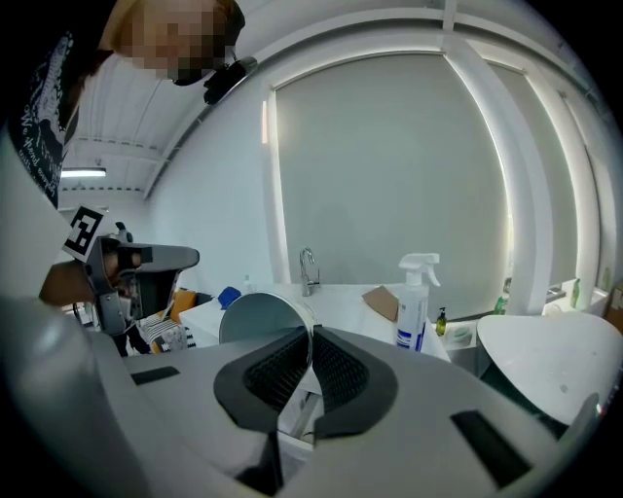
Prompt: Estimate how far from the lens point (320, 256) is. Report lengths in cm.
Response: I'd say 94.0 cm.

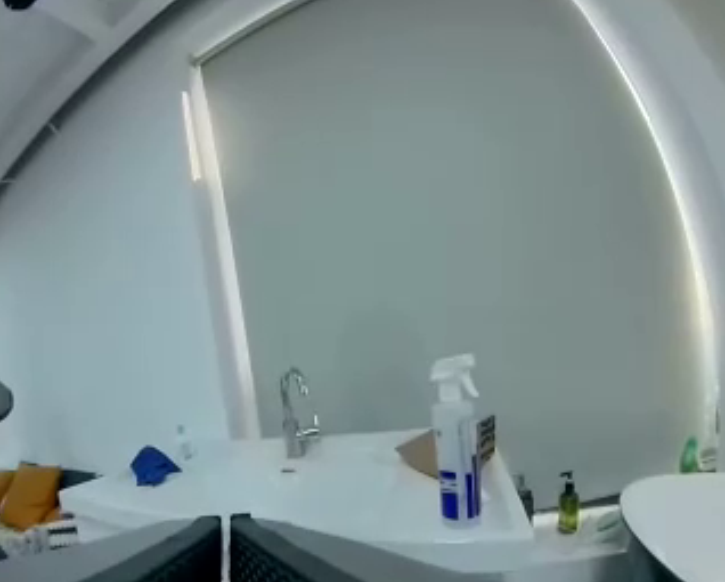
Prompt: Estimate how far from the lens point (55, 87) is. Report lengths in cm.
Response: I'd say 124.1 cm.

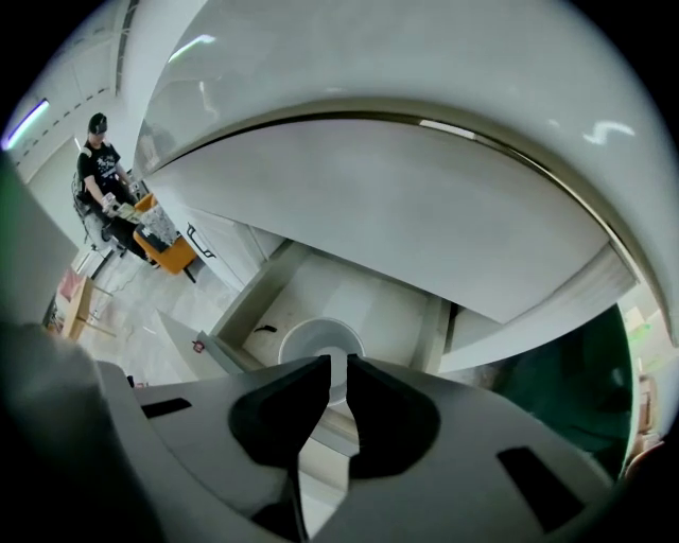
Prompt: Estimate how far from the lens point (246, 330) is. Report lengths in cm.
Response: I'd say 21.5 cm.

